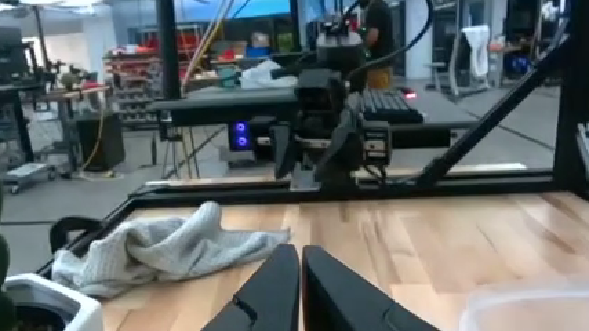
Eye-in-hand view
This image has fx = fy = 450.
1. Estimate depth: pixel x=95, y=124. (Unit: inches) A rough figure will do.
162
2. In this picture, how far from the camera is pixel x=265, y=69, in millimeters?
1351
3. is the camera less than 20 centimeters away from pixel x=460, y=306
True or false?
False.
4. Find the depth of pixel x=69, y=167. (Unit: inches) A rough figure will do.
157
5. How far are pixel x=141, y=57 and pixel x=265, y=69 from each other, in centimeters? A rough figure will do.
366
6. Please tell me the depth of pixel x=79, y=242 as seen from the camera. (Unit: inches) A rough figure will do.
24
